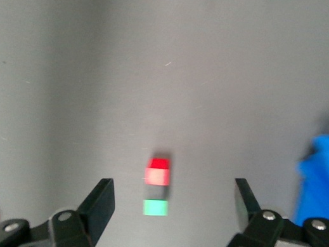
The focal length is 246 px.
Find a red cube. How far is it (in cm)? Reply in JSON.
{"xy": [158, 171], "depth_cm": 43.9}
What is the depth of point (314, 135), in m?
0.458
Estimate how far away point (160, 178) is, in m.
0.446
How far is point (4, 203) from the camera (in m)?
0.488
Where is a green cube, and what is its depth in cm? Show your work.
Position in the image: (156, 207)
Opposite edges: (143, 207), (167, 207)
Apparent size = 167 − 143 = 24 px
Physical size ≈ 4.8 cm
Depth = focal length × physical size ÷ apparent size = 246 × 4.8 ÷ 24 = 49.2 cm
